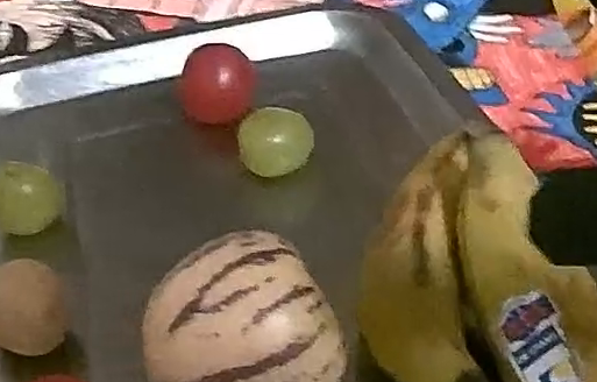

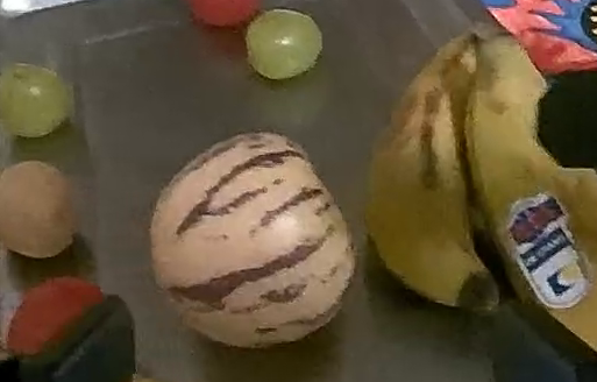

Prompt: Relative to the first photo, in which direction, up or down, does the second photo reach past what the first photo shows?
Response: down

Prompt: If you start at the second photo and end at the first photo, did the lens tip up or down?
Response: up

